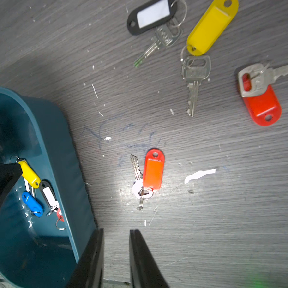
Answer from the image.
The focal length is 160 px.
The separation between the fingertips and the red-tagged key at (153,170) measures 0.104 m.
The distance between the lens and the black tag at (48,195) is 0.252 m.
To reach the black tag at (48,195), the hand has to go left.
